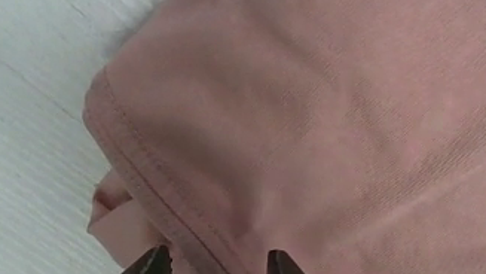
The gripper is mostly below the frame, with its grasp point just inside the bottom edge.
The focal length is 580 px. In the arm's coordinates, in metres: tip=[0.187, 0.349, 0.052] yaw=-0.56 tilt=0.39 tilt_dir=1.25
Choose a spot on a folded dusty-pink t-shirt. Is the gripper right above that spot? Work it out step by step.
Folded dusty-pink t-shirt: at (434, 57)
Where the gripper would land: (224, 230)
Error right in the image ≈ 0.051 m
Error up in the image ≈ 0.051 m
Image right, in the arm's axes = (cos(yaw), sin(yaw)) = (cos(-0.56), sin(-0.56)) = (0.847, -0.531)
Image up, in the arm's axes = (-sin(yaw), cos(yaw)) = (0.531, 0.847)
Move = error right × image right + error up × image up = 0.051 × (0.847, -0.531) + 0.051 × (0.531, 0.847) = (0.070, 0.016) m
New position = tip + move = (0.187, 0.349) + (0.070, 0.016) = (0.257, 0.365) m
Distance to move = √(0.070² + 0.016²) = 0.072 m
Lined up (within 0.02 m)? 0.072 ≥ 0.02, so no
